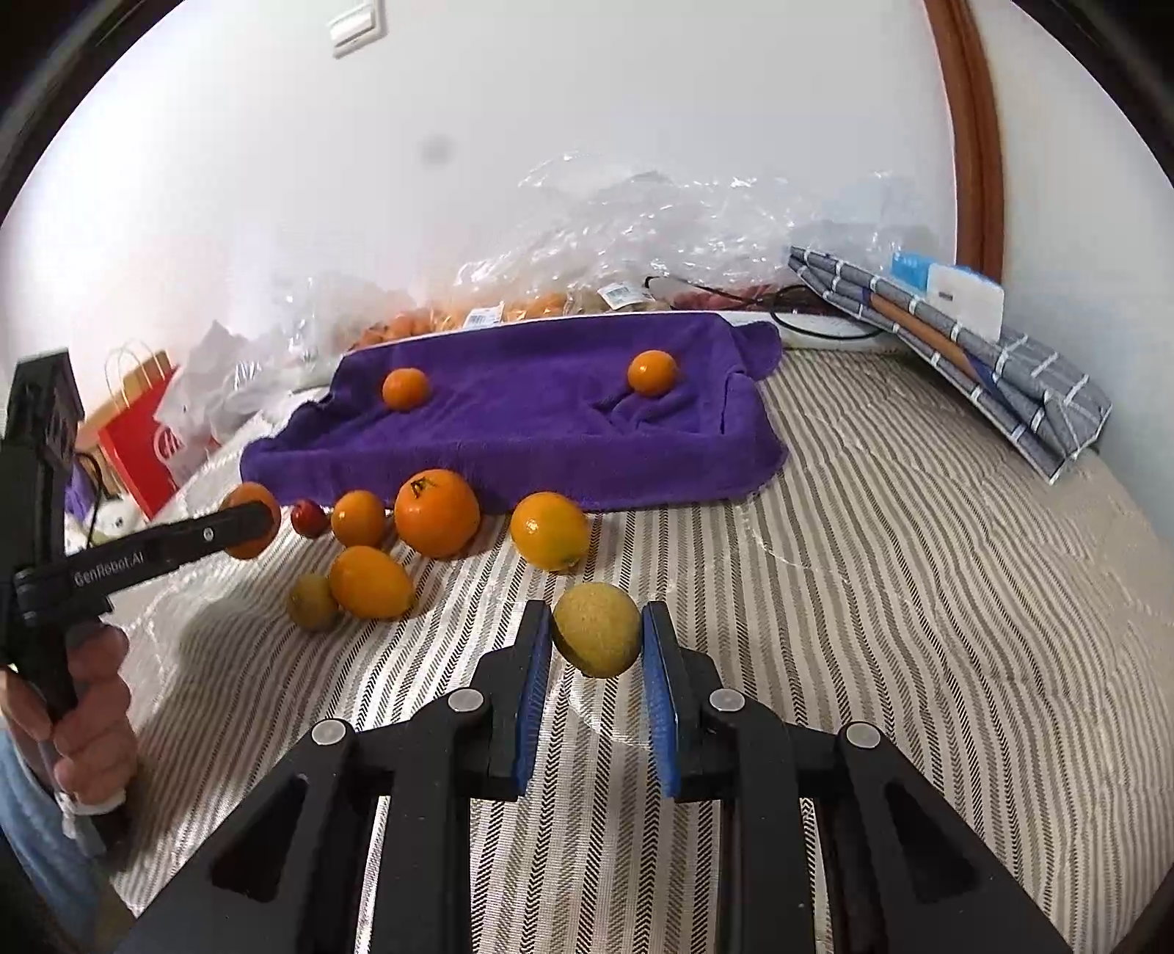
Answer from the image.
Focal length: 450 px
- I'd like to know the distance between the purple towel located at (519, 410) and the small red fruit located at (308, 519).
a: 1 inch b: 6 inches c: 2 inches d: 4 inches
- b
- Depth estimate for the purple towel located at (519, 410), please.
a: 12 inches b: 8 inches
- a
